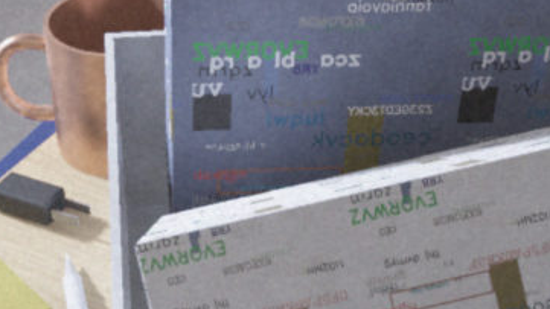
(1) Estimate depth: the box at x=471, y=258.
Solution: Estimated at 36.5 cm.
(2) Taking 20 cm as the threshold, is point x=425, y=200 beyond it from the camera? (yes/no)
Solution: Yes.
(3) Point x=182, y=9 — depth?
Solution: Point x=182, y=9 sits about 49.3 cm away.
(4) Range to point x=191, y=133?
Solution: 52.7 cm, roughly.
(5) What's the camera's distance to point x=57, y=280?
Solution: The depth is 65.3 cm.
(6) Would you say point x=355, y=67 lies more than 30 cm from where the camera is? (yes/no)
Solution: Yes.
